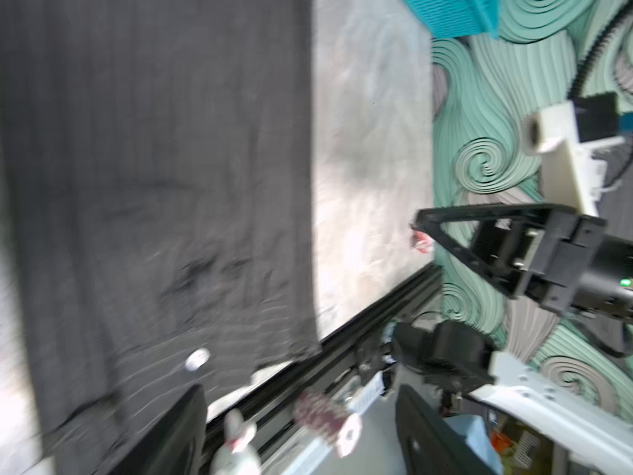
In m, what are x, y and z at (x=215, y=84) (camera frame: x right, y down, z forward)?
(-0.083, -0.116, 0.215)

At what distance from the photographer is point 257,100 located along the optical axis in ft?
0.810

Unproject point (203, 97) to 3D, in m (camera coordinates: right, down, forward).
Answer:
(-0.090, -0.103, 0.208)

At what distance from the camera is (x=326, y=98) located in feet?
1.076

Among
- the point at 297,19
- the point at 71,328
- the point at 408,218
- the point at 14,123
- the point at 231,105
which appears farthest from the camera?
the point at 408,218

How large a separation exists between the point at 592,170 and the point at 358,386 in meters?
0.354

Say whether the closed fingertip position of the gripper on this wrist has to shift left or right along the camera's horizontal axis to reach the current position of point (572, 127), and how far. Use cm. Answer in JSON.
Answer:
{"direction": "right", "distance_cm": 20.1}

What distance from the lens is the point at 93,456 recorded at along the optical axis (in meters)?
0.159

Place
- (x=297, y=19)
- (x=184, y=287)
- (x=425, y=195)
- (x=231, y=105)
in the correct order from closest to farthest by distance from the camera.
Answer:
(x=184, y=287), (x=231, y=105), (x=297, y=19), (x=425, y=195)

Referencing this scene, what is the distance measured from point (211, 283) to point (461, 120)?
2.193 feet

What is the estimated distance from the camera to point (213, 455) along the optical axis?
0.762 ft

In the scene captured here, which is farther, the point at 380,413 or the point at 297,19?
the point at 380,413

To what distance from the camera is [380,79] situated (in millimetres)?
426

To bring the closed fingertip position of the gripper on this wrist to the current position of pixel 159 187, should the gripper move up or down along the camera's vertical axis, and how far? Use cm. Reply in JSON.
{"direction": "up", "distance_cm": 8.5}

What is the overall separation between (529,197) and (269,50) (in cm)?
60.6

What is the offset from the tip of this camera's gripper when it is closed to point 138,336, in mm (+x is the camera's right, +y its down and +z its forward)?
(-117, 12, 83)

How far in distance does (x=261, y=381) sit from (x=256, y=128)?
9.41 inches

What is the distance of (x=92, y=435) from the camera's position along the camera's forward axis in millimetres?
157

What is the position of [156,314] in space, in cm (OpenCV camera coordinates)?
(-11.6, 5.2, 18.4)

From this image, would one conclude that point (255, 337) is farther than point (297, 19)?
No

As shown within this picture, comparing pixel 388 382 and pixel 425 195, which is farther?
pixel 425 195

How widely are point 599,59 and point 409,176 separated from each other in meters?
0.360

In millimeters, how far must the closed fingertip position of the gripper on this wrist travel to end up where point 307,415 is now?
246

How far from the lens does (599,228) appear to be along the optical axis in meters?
0.182

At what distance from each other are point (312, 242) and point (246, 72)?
0.171m

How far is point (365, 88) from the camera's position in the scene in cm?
39.3

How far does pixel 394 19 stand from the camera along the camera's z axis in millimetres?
450
